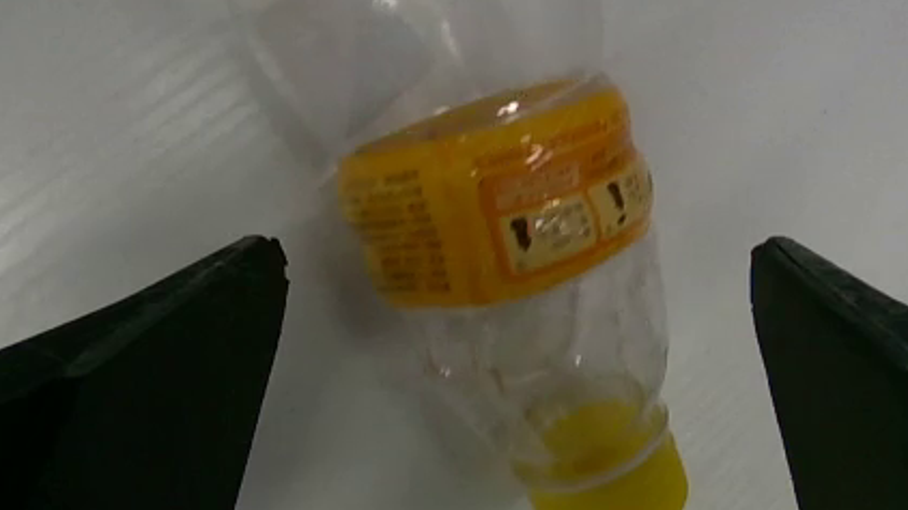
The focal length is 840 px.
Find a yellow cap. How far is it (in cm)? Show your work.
Pixel: (614, 498)
Endpoints: (535, 505), (679, 454)
Apparent span = √((679 - 535)² + (505 - 454)²) = 153 px
True span ≈ 2.9 cm
Depth = focal length × true span / apparent span = 840 × 2.9 / 153 = 15.9 cm
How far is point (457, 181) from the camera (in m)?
0.135
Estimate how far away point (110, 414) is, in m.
0.092
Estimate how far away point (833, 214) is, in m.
0.220
